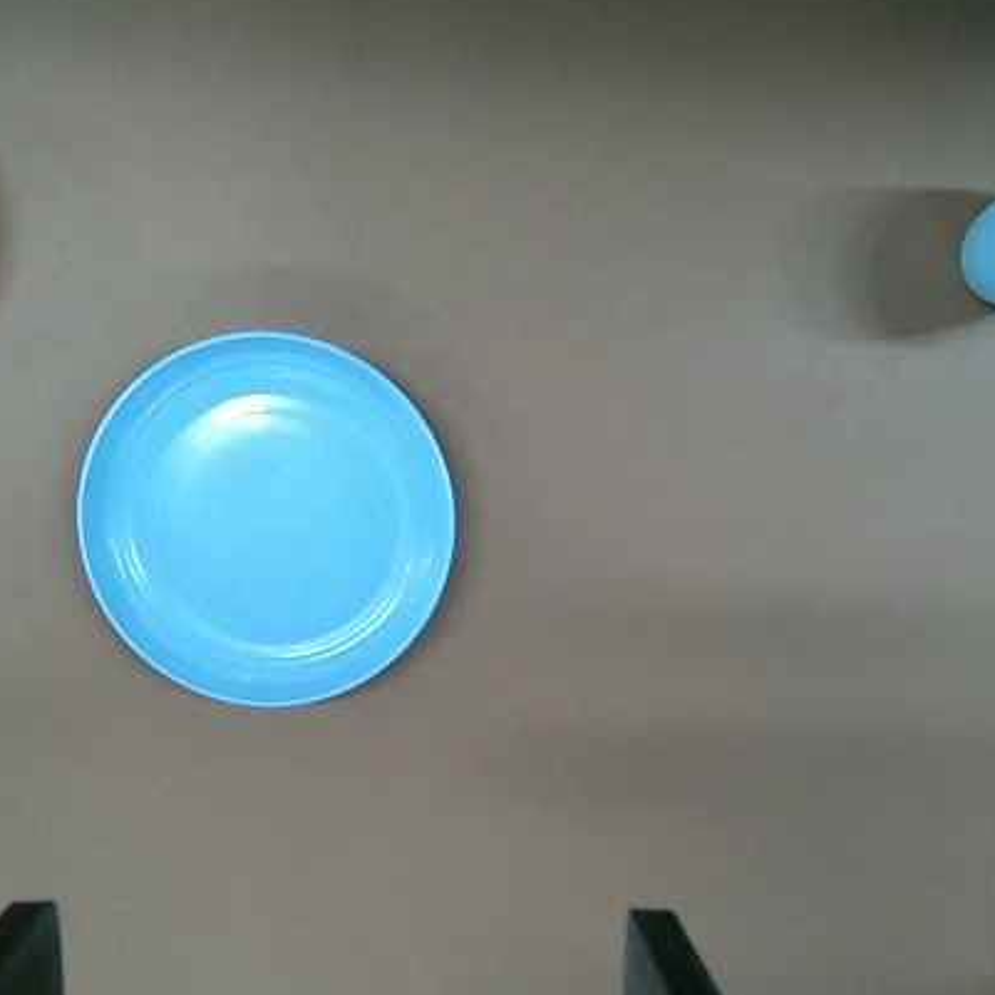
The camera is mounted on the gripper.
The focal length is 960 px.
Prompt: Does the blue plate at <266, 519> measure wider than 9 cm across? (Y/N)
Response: Y

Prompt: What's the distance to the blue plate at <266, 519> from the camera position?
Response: 52.3 cm

